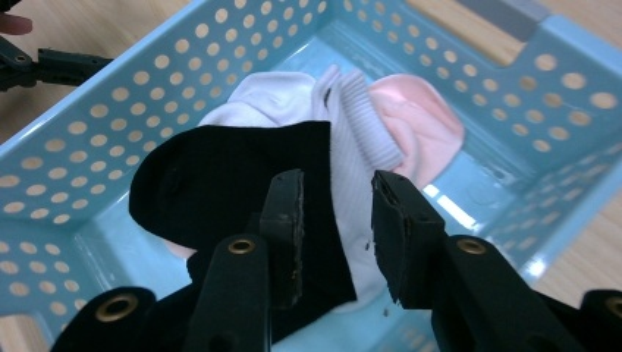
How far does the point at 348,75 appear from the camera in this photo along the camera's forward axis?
0.194 metres

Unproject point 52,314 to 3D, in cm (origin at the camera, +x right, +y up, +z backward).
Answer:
(-14.1, -7.6, -17.2)

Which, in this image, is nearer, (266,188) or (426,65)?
(266,188)

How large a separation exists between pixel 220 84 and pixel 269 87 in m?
0.035

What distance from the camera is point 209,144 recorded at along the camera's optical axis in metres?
0.209

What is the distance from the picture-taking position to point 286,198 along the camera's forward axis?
0.284 ft

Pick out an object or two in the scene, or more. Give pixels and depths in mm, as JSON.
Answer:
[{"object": "socks", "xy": [242, 169], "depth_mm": 202}]

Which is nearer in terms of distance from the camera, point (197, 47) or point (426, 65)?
point (197, 47)

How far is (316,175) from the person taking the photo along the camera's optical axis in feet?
0.532

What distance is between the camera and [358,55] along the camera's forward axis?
250mm

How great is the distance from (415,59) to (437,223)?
18.3 centimetres

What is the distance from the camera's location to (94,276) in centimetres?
21.7

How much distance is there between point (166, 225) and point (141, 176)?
3.5 centimetres

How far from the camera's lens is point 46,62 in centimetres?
19.8

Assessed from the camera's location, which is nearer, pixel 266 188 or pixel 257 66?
pixel 266 188

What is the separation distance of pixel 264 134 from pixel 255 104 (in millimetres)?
57

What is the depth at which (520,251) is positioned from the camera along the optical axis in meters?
0.128

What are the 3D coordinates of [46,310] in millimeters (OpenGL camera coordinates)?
(-143, -73, -172)
